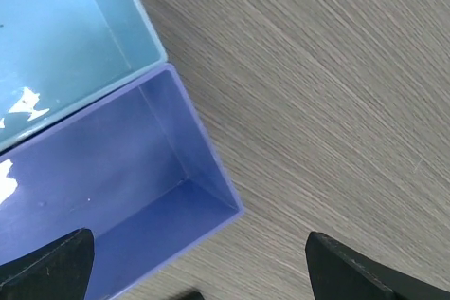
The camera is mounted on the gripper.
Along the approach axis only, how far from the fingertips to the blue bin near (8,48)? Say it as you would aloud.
ninety-two millimetres

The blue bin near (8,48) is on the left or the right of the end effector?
left

